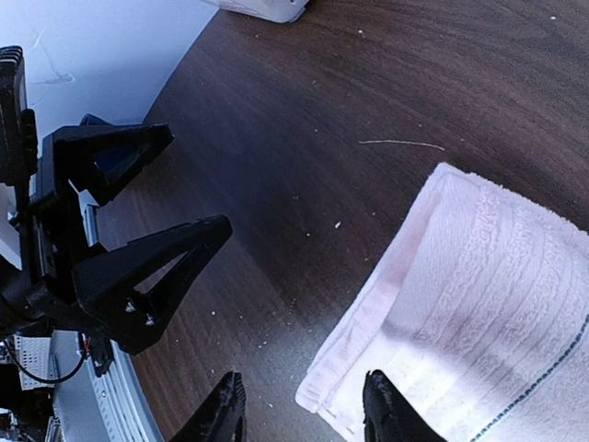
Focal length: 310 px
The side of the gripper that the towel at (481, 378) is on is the right.
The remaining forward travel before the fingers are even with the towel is 0.7 cm.
